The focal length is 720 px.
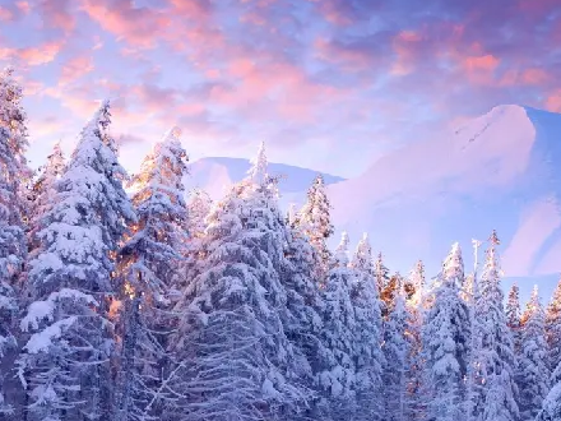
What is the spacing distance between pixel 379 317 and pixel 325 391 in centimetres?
926

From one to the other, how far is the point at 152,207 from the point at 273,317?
22.0 ft

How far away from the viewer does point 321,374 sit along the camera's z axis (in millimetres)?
38004

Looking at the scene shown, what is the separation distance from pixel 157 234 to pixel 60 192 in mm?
4187

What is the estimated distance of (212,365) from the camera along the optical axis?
28305 mm

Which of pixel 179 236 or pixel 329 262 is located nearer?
pixel 179 236

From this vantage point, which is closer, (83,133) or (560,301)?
(83,133)

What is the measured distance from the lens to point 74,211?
23.5 metres

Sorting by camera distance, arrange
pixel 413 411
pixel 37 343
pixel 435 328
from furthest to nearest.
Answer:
1. pixel 413 411
2. pixel 435 328
3. pixel 37 343

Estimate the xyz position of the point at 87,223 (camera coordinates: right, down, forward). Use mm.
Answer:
(-6423, 464, 24025)

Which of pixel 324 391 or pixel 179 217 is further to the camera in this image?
pixel 324 391

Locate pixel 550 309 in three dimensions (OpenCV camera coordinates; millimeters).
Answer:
(26876, 9869, 70532)

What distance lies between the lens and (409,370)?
55.0 meters

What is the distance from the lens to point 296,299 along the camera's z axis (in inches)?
1377

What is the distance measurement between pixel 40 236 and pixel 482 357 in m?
33.2

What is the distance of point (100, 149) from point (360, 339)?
76.5 ft

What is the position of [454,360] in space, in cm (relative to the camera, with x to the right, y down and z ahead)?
(1091, 940, 4433)

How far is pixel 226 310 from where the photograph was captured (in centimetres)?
2786

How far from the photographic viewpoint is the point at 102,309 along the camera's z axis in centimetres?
2559

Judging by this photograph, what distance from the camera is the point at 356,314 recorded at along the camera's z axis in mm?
43148

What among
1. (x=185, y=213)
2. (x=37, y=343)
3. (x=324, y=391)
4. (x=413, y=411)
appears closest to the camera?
(x=37, y=343)

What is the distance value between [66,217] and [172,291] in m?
6.08

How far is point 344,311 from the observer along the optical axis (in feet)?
134
